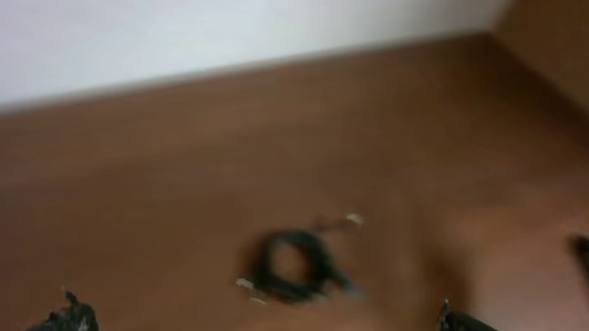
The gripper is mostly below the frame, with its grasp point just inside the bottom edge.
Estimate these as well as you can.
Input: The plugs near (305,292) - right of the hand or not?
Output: Yes
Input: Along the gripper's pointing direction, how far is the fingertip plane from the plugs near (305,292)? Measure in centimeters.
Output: 27.6 cm
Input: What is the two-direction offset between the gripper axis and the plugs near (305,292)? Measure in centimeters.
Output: Right by 3.5 cm, down by 22.5 cm
